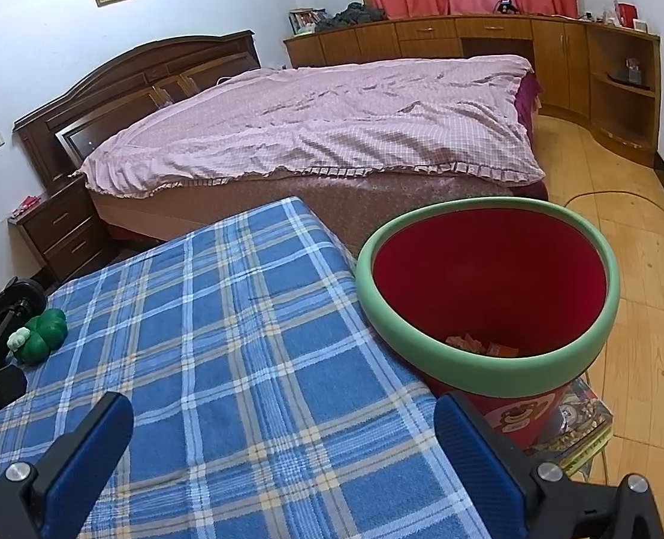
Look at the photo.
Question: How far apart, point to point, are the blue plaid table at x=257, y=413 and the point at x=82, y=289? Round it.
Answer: ~40cm

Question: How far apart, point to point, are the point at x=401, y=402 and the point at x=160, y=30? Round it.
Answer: ~286cm

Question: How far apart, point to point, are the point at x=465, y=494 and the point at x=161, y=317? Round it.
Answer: ~34cm

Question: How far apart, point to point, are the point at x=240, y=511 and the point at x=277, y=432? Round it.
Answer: ~6cm

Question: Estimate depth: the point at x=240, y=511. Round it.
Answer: ~19cm

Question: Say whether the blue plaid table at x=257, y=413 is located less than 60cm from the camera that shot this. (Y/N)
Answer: Y

